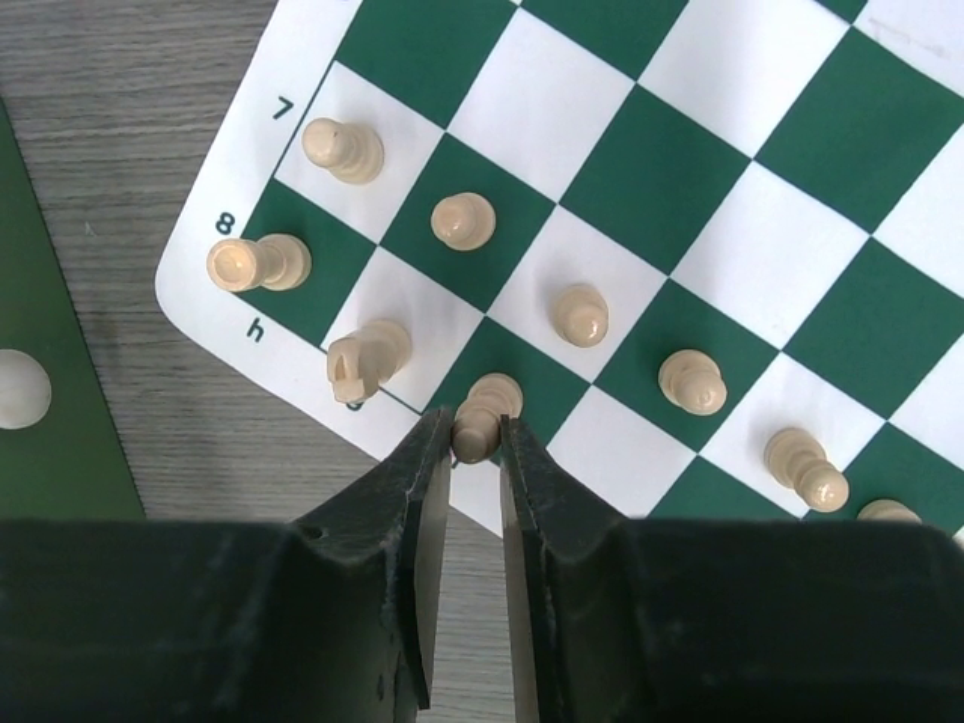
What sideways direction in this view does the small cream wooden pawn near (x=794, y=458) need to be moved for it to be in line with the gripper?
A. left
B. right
A
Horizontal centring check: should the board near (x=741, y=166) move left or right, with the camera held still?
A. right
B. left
B
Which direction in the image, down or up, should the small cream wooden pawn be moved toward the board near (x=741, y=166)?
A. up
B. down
A
